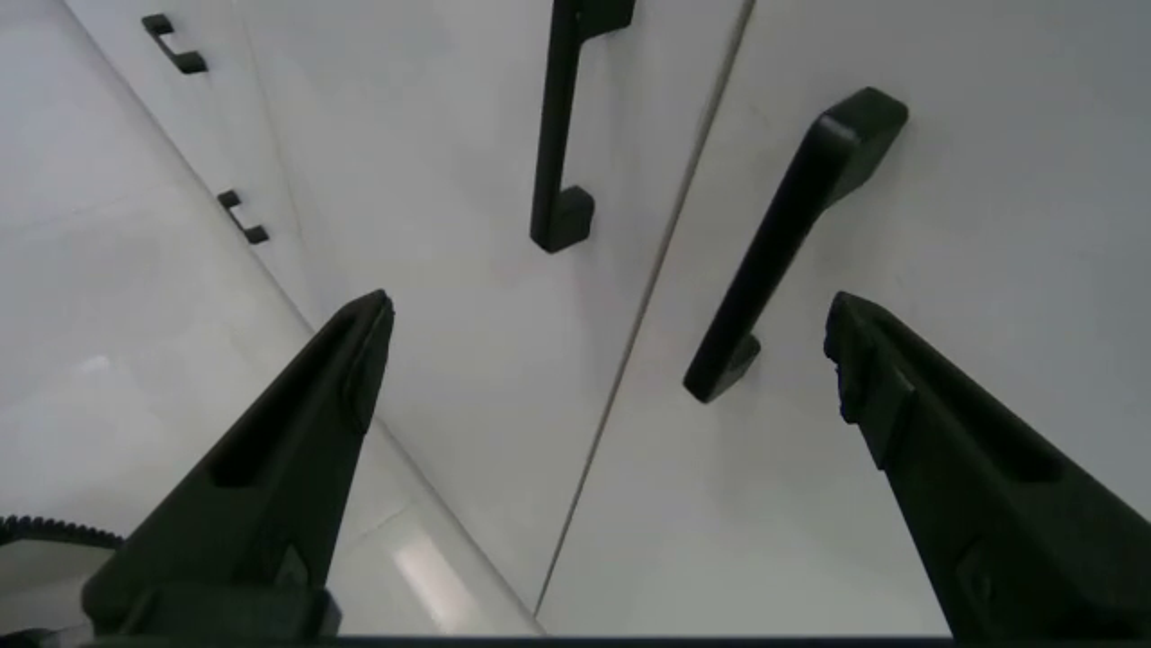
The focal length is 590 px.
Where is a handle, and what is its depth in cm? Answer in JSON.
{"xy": [849, 137], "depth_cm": 10.8}
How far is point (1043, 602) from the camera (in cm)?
6.5
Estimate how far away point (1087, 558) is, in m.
0.06
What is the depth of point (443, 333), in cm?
40.1
